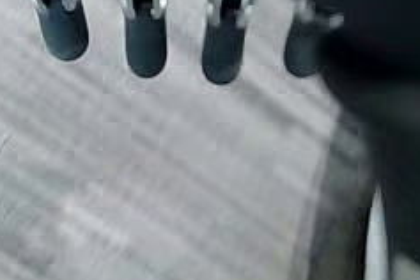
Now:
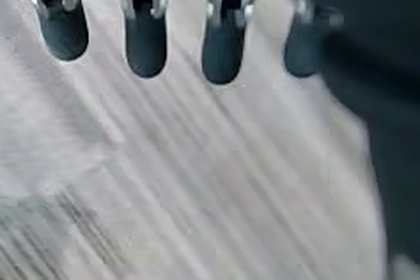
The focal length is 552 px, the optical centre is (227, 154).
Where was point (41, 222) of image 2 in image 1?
out of view
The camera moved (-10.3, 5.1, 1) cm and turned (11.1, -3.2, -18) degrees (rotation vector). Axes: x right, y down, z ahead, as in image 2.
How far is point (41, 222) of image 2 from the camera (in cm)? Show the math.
Match in image 1: out of view, so can't triangulate
Depth by eye ≈ 51.6 cm
